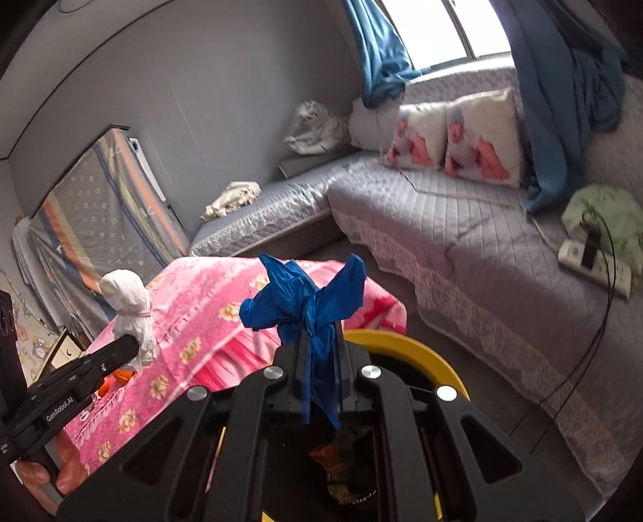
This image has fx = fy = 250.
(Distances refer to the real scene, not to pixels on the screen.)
Estimate the distance that separates point (501, 305) and point (234, 368). A rough figure will do.
51cm.
Give me the depth of point (501, 305). A rough figure will do.
41cm.
Does point (408, 393) appear closer to the camera than point (526, 310) in this picture?
Yes.
